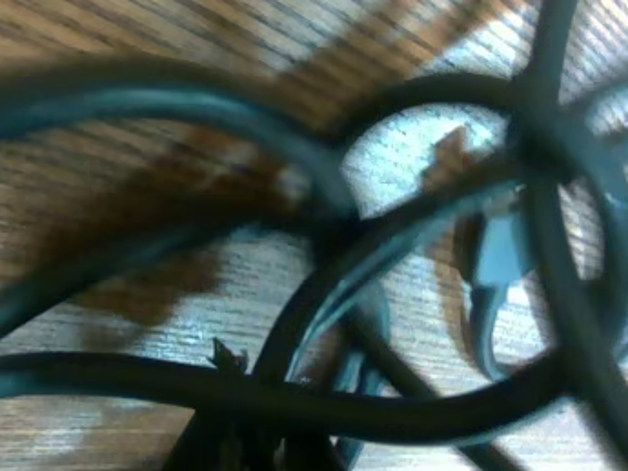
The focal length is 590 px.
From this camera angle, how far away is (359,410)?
7.8 cm

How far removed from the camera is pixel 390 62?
96 mm

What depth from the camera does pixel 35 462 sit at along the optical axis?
0.331ft

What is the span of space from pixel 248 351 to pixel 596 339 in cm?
6.0

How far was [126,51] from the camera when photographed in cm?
7.3

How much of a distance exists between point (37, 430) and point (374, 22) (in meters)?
0.09

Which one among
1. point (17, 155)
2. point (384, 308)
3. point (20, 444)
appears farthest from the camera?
point (384, 308)

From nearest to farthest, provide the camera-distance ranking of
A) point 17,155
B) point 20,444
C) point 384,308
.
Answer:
1. point 17,155
2. point 20,444
3. point 384,308

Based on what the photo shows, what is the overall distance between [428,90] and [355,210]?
2.3 cm

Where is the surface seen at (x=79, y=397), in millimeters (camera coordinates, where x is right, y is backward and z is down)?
(-40, -98, 28)

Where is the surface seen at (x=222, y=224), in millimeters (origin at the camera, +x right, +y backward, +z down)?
(-15, -94, -2)

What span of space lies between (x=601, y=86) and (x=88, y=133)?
0.11m

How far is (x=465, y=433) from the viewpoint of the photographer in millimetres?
79

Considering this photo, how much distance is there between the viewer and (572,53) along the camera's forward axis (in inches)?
4.54

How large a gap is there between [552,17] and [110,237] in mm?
85

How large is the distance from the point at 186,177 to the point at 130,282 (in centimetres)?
2.0

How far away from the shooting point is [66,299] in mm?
87

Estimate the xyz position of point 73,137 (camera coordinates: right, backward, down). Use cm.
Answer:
(-3.2, -7.5, -1.3)

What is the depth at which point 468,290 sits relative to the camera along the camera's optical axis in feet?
0.47

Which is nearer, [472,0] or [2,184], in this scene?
[2,184]

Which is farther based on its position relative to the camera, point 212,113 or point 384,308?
point 384,308

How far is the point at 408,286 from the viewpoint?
130 mm
